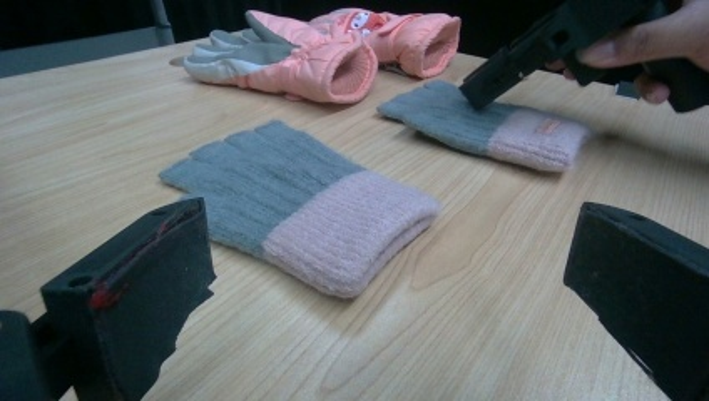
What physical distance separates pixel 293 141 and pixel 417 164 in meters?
0.086

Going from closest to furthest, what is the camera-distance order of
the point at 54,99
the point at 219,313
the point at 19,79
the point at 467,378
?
1. the point at 467,378
2. the point at 219,313
3. the point at 54,99
4. the point at 19,79

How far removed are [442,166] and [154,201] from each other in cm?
18.2

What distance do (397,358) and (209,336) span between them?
0.241 feet

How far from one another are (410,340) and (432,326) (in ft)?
0.037

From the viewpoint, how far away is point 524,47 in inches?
9.32

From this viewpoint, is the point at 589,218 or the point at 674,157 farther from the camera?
the point at 674,157

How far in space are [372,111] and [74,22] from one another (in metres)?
1.194

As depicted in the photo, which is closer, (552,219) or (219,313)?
(219,313)

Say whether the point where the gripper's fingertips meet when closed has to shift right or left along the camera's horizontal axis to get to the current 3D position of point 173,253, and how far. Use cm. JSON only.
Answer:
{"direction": "left", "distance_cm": 4.8}

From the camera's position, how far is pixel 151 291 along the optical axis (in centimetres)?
7.0

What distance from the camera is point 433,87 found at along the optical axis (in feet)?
1.094

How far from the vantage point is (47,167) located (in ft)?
0.784

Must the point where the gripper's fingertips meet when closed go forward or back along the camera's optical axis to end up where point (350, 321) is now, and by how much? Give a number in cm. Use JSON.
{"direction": "forward", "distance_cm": 3.5}

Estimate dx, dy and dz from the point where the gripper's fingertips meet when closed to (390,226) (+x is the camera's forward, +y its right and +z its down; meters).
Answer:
(0.059, 0.007, 0.005)

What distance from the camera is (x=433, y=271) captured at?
0.172m

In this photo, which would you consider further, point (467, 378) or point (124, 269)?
point (467, 378)

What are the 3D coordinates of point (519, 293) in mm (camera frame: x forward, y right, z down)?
(163, 74, 42)

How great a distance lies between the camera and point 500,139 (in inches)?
10.10

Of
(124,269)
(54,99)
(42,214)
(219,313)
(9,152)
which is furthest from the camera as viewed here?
(54,99)

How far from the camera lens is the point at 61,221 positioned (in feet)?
0.641

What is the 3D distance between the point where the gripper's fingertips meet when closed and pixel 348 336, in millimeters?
57

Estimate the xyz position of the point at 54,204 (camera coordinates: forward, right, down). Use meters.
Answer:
(0.208, -0.173, 0.002)

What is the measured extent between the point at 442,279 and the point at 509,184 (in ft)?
0.323

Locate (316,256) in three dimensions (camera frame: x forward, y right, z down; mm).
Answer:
(163, -17, 25)

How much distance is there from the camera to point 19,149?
0.257 metres

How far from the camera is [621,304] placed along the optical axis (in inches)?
2.86
